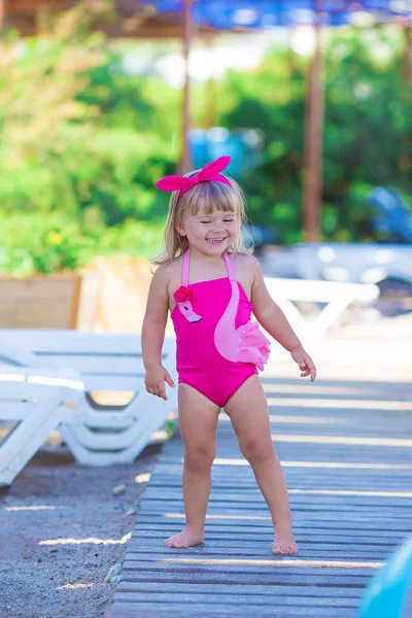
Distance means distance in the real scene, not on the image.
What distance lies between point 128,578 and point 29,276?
679 cm

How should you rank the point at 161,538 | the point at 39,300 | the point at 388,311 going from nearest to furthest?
the point at 161,538 < the point at 39,300 < the point at 388,311

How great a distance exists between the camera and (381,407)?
10512 millimetres

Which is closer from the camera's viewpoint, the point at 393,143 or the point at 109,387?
the point at 109,387

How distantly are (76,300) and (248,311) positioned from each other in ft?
19.6

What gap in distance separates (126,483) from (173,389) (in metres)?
0.65

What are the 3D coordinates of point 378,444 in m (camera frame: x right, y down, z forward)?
(0.81, 0.63, 8.65)

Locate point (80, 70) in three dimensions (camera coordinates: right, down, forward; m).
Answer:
(-1.26, -2.41, 18.67)

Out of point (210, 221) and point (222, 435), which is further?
point (222, 435)

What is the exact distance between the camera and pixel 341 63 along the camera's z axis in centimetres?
3285

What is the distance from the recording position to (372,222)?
31.2 m

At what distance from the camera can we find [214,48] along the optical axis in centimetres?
3948

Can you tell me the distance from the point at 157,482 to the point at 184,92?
624 inches

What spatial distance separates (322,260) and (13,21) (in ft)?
21.7

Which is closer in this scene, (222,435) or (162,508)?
(162,508)

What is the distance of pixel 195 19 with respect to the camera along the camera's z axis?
91.4ft

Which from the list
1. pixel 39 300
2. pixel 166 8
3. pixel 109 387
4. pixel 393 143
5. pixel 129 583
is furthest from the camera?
pixel 393 143

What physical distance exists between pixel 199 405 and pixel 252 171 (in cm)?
2708

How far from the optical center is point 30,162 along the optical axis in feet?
58.4

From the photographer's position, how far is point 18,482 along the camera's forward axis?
809cm

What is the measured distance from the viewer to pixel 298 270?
21437 millimetres

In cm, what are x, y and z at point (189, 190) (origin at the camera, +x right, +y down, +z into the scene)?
(-5, -35, 550)

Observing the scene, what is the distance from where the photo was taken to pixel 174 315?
546cm
